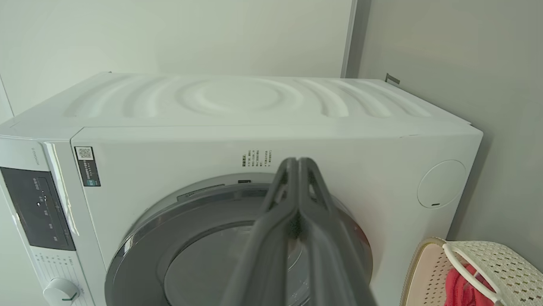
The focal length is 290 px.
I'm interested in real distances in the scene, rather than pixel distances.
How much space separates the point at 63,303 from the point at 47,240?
10.6cm

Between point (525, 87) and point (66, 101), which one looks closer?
point (525, 87)

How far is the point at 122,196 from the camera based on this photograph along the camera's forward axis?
0.349 metres

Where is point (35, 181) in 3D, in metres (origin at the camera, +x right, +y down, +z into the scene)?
(-0.262, 0.032, 0.332)

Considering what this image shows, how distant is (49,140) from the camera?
312 millimetres

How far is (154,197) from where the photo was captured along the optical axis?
0.354m

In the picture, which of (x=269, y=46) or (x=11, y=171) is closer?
(x=11, y=171)

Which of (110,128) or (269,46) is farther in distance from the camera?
(269,46)

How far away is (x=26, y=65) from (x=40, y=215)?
542 millimetres

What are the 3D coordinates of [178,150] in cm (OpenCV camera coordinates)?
(-10.4, -0.3, 33.2)

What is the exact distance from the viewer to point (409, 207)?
0.434 meters

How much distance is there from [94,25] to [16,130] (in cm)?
46.9

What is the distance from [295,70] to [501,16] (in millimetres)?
508

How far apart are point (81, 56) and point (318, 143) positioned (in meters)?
0.664

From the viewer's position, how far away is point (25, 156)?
31.7 centimetres

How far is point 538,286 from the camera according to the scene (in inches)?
13.68

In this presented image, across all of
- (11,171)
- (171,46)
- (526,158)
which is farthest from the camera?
(171,46)

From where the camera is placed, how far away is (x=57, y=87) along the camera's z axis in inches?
28.63

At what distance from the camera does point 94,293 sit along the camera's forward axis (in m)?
0.414

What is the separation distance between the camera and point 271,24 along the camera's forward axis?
2.471 feet

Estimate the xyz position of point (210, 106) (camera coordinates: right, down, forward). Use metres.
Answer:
(-0.087, -0.066, 0.422)

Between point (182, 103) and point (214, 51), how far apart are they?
14.85 inches

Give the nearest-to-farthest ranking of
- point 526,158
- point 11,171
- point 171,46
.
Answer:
1. point 11,171
2. point 526,158
3. point 171,46
